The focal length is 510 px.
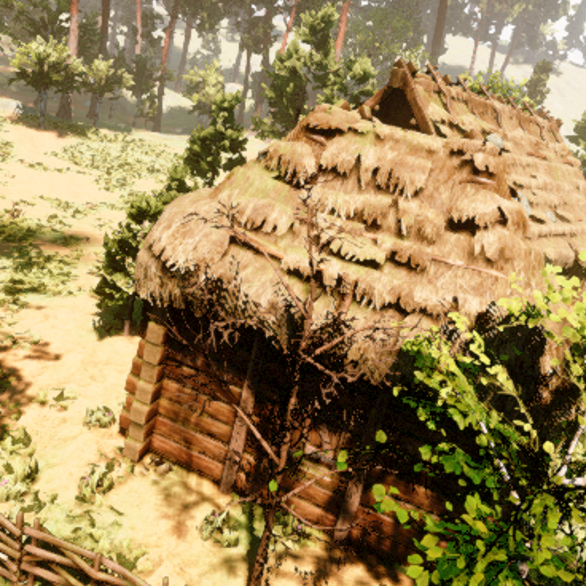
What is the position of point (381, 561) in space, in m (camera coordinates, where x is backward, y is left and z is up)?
(-8.75, -1.37, -4.06)

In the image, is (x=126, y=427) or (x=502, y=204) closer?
(x=502, y=204)

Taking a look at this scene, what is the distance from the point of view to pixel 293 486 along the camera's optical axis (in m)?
8.94

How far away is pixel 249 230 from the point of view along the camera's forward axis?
786 centimetres

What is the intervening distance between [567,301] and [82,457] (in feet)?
26.1

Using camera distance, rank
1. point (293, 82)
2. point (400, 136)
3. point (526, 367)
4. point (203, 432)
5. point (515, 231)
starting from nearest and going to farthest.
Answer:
1. point (526, 367)
2. point (515, 231)
3. point (400, 136)
4. point (203, 432)
5. point (293, 82)

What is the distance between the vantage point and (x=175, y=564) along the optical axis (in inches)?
310

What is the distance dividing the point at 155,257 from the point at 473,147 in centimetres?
530

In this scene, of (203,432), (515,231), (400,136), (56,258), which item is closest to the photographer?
(515,231)

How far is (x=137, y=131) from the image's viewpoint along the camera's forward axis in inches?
1690

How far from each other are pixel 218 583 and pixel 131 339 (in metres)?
6.67

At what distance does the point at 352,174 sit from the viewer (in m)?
8.02

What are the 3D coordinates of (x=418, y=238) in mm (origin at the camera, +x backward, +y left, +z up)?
(-7641, -1877, 877)

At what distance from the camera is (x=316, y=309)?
24.0 feet

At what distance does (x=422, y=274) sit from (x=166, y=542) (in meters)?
5.46

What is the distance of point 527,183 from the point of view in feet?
55.7

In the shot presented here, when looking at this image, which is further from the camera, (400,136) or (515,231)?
(400,136)

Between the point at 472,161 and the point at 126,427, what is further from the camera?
the point at 126,427

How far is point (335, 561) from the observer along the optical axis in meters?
8.58

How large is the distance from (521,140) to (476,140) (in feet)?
39.8

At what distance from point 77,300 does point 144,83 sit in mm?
39328

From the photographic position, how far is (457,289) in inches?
288

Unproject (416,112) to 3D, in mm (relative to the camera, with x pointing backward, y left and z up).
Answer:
(-14155, -3584, 5288)
